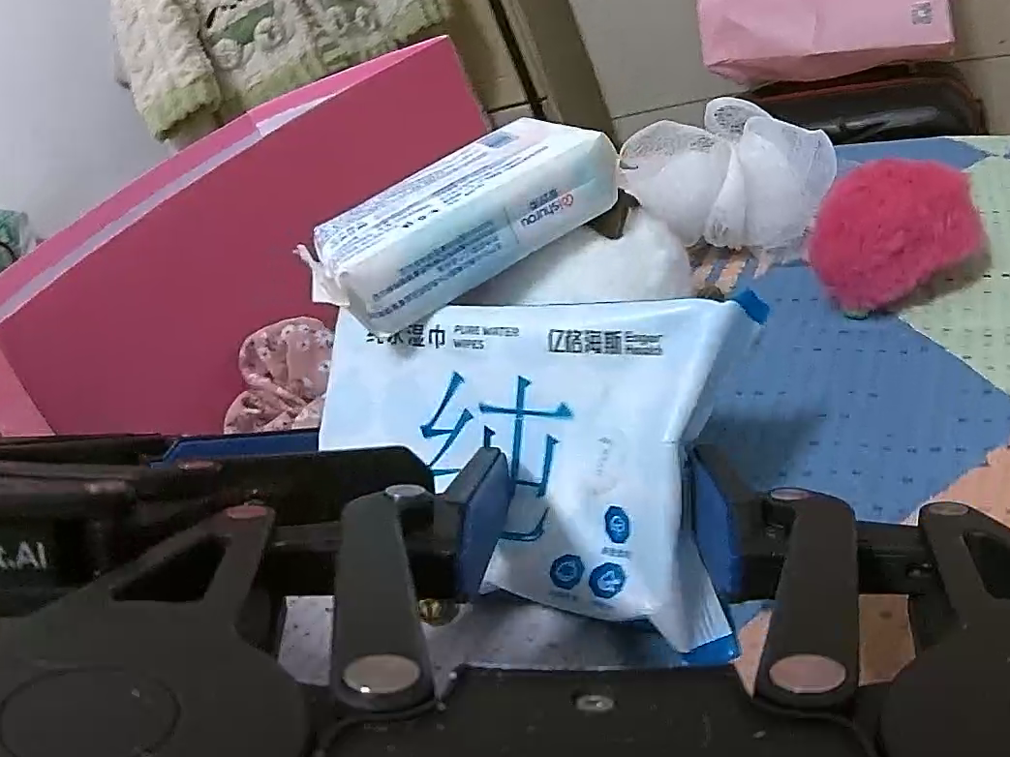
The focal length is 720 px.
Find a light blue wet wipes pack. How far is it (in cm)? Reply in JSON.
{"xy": [596, 399], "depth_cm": 14.4}
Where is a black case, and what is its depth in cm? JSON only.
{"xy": [892, 102], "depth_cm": 75.6}
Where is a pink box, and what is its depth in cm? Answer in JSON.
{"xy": [122, 324], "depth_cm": 21.5}
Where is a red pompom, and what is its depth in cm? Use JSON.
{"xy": [892, 224], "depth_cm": 20.6}
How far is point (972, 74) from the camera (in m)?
0.861
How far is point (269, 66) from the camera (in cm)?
97.4
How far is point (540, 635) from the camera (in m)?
0.155
